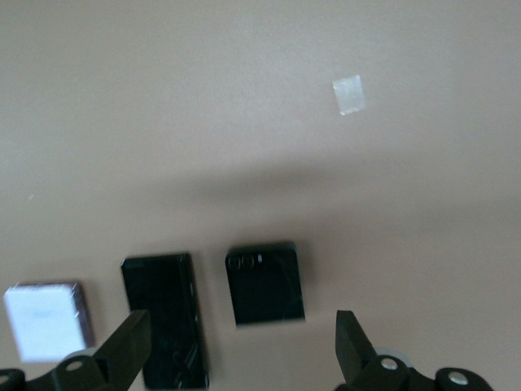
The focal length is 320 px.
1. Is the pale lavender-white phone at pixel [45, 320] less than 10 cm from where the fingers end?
no
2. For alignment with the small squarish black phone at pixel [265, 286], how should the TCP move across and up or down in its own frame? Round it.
1 cm to the right and 4 cm down
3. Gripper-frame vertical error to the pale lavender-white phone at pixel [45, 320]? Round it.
8 cm down
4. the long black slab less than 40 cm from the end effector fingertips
yes
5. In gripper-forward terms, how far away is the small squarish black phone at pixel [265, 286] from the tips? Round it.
14 cm
